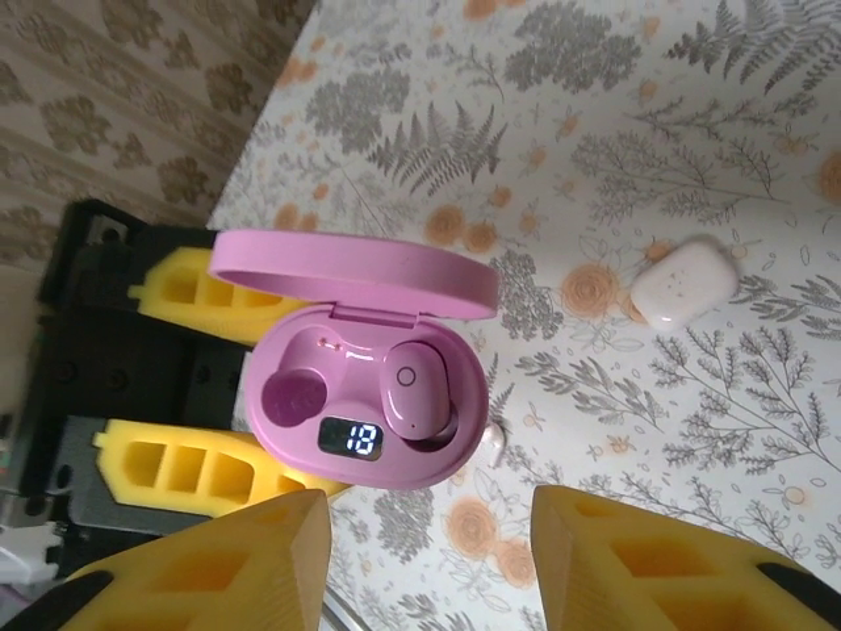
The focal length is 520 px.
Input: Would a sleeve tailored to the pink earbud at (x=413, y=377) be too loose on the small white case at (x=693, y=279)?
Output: No.
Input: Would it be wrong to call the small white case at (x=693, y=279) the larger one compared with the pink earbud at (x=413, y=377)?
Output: No.
